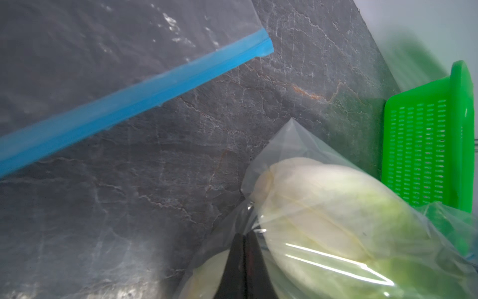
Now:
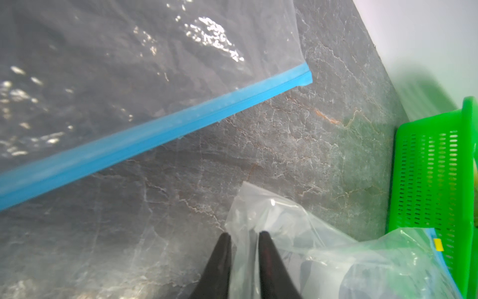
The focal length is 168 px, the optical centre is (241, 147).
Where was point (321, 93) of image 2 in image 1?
[298, 67]
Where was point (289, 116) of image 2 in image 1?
[262, 95]
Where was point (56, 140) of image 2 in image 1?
out of view
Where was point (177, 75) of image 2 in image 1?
[118, 58]
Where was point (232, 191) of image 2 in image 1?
[202, 181]
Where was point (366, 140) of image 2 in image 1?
[352, 113]
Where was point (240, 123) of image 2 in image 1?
[203, 107]
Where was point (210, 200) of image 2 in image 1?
[177, 193]
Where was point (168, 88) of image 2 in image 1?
[109, 74]
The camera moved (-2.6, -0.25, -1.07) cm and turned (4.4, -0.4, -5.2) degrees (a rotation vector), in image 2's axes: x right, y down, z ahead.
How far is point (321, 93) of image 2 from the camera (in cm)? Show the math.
Same point in image 1: (298, 67)
Lens distortion: small, but non-square pixels can throw off triangulation
Depth by eye ≈ 21.5 cm
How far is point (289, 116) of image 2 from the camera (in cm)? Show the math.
Same point in image 1: (262, 95)
Lens distortion: small
Without the rotation = (262, 95) rotated by (-4.4, 0.4, 5.2) degrees = (267, 111)
Parallax in x = 267 − 289 = -22 px
Pixels from centre = 267 − 241 = 26 px
Depth = (focal length × move right − pixels from centre × move ahead) / parallax = (168 × (-2.6) − 26 × (-1.07)) / (-22) = (-436.8 − (-27.82)) / (-22) = -408.98 / (-22) = 18.6 cm
